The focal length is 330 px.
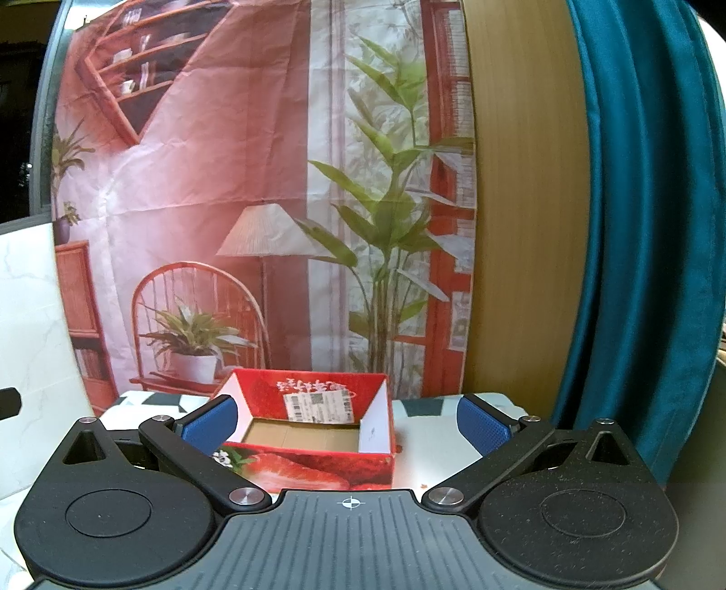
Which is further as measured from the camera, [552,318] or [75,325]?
[75,325]

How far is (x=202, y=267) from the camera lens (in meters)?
0.811

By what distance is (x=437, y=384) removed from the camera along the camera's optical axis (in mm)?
872

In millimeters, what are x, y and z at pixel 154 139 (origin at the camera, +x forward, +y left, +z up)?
(712, 511, 466)

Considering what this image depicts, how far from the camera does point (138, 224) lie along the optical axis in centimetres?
77.9

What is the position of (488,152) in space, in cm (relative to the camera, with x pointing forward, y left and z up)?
(69.6, -34.1, 38.8)

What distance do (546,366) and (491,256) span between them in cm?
32.3

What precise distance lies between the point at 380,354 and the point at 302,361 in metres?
0.202

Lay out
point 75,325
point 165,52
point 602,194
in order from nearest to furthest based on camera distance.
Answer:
point 602,194
point 165,52
point 75,325

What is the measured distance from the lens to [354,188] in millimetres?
749

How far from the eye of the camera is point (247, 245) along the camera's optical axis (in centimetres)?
79.3

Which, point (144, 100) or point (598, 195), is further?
point (144, 100)

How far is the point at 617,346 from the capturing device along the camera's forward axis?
421 millimetres

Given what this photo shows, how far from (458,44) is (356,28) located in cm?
26.2

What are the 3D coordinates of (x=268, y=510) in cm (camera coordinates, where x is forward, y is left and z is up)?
(5.3, 1.4, -3.6)

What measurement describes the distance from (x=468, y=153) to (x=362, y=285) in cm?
41.8

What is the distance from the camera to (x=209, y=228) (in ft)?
2.564

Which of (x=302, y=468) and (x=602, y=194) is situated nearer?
(x=302, y=468)

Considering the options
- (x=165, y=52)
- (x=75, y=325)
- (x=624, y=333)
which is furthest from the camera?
(x=75, y=325)

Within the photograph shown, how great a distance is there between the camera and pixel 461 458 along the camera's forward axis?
0.565 m

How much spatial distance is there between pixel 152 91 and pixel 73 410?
45.86 inches

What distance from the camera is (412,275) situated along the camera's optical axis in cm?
80.0

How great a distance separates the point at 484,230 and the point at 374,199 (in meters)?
0.275
